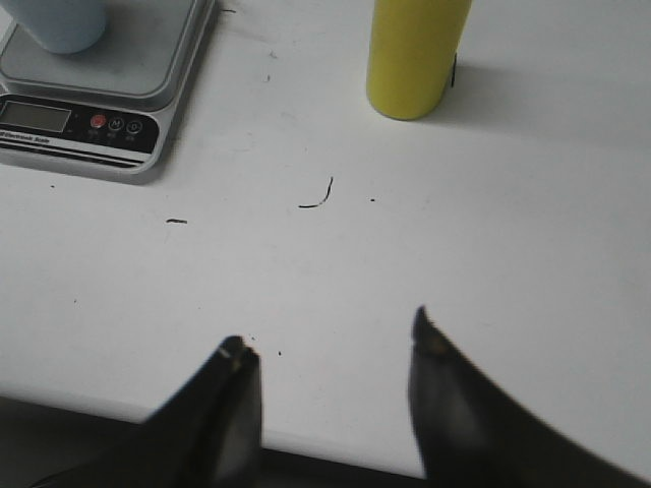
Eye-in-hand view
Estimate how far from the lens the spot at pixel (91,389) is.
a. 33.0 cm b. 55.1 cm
a

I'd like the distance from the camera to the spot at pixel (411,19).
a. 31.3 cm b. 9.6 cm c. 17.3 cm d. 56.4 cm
a

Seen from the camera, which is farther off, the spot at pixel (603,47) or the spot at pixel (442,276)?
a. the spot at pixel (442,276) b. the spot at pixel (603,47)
b

